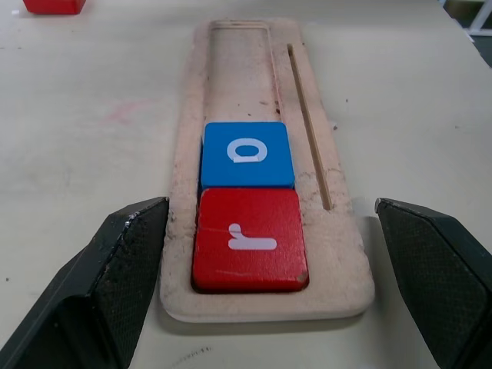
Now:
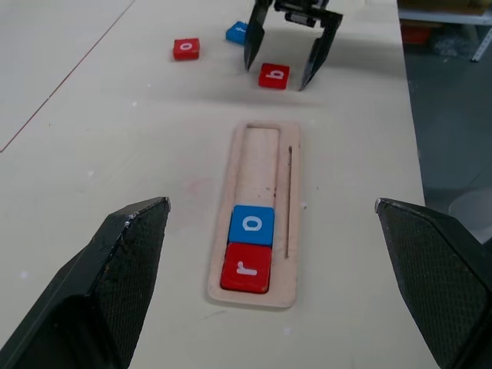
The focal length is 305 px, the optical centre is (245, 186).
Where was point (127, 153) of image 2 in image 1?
out of view
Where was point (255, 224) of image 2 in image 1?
[254, 150]
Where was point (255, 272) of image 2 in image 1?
[273, 243]
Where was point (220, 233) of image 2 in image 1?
[181, 176]
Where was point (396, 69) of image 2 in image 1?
out of view
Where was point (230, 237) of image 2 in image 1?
[203, 181]
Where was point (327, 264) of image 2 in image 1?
hidden
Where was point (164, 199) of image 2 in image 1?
on the gripper
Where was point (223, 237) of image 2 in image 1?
[188, 182]
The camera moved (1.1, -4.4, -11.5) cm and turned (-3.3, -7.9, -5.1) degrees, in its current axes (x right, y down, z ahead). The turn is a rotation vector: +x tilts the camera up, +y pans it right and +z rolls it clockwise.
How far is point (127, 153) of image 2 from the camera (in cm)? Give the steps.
In image 1: out of view, so can't triangulate
Depth by eye ≈ 26.2 cm
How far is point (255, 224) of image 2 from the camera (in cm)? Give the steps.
In image 1: (254, 150)
Lens distortion: small
With the camera's turn undone = (254, 150) rotated by (3.3, 7.9, 5.1) degrees = (301, 134)
Parallax in y = 134 - 224 = -90 px
Pixels from centre = 134 - 186 = -52 px
Depth = (focal length · move down - pixels from centre · move ahead) / parallax = (305 · (-4.4) - (-52) · (-11.5)) / (-90) = (-1342 - 598) / (-90) = -1940 / (-90) = 21.6 cm
